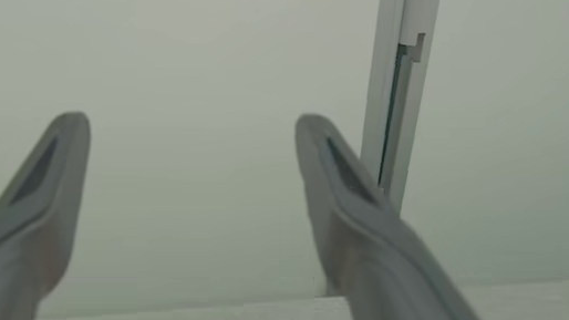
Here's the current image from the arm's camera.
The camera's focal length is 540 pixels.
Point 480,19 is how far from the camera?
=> The camera is 63.3 centimeters from point 480,19.
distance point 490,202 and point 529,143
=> Estimated: 9.0 centimeters.
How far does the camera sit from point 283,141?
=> Maybe 64.6 centimeters.
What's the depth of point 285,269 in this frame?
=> I'd estimate 72.6 centimeters.
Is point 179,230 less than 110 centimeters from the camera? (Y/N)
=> Y
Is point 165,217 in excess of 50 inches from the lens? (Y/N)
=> N
